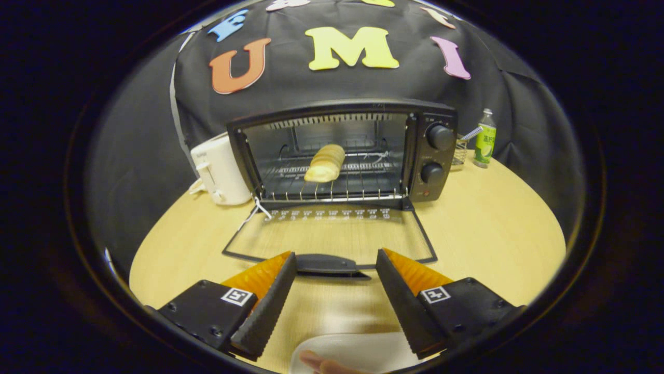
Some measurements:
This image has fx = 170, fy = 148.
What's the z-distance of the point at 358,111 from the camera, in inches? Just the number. 6.9
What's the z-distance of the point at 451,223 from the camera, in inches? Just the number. 9.0
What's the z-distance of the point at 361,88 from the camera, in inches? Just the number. 19.2
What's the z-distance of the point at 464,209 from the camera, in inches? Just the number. 9.9
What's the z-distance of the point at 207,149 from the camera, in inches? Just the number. 9.2
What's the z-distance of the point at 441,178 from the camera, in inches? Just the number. 8.3
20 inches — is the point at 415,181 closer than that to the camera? Yes
